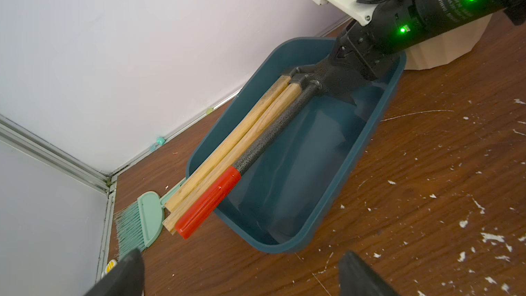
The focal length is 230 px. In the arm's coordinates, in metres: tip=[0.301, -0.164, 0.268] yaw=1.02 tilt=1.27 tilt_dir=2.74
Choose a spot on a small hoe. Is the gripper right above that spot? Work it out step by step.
Small hoe: at (266, 140)
Where the gripper would land: below the image
Gap right in the image ≈ -0.033 m
Gap up in the image ≈ 0.204 m
Image right, in the arm's axes = (cos(yaw), sin(yaw)) = (cos(1.02), sin(1.02)) = (0.523, 0.852)
Image up, in the arm's axes = (-sin(yaw), cos(yaw)) = (-0.852, 0.523)
Move = gap right × image right + gap up × image up = -0.033 × (0.523, 0.852) + 0.204 × (-0.852, 0.523) = (-0.191, 0.079) m
Goal = tip + move = (0.301, -0.164) + (-0.191, 0.079) = (0.110, -0.085) m
Length of the move = √((-0.191)² + 0.079²) = 0.207 m
Lined up (within 0.02 m)? 0.207 ≥ 0.02, so no
